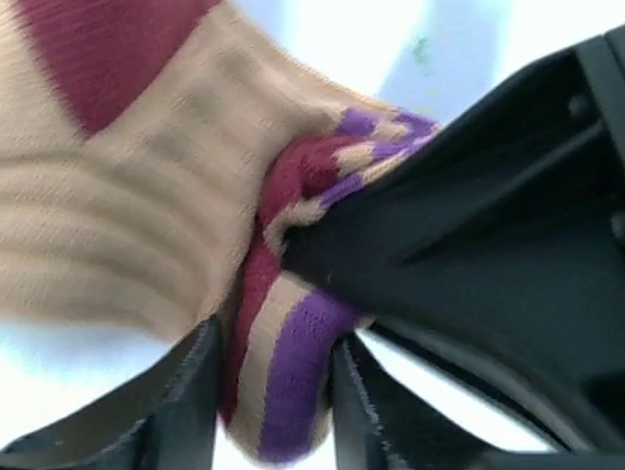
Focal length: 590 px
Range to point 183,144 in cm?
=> Approximately 13.4 cm
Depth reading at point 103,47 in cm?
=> Approximately 12.6 cm
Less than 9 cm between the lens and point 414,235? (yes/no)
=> No
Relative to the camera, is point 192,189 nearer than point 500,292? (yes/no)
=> No
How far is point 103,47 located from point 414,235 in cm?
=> Approximately 7.7 cm
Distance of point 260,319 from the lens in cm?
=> Approximately 13.4 cm
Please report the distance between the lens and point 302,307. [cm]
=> Approximately 13.0 cm
